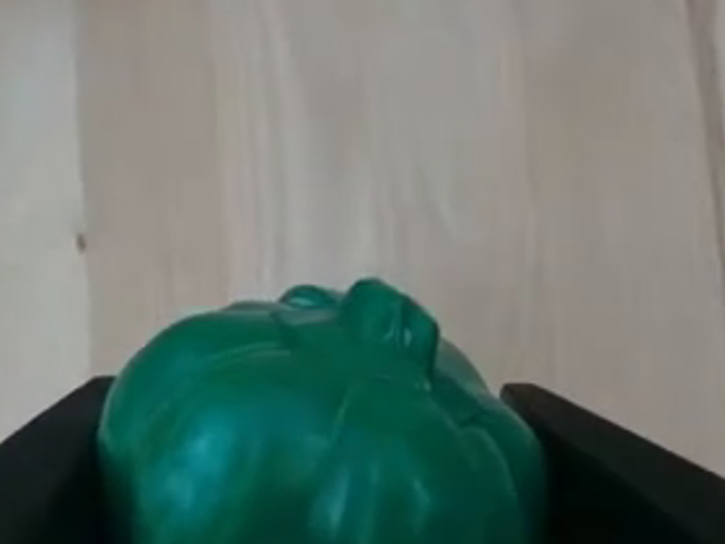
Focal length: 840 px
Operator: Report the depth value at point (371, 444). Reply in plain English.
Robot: I'd estimate 2.9 inches.
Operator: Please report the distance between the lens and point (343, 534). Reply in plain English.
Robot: Somewhere near 2.7 inches.
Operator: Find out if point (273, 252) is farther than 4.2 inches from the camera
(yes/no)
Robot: Yes
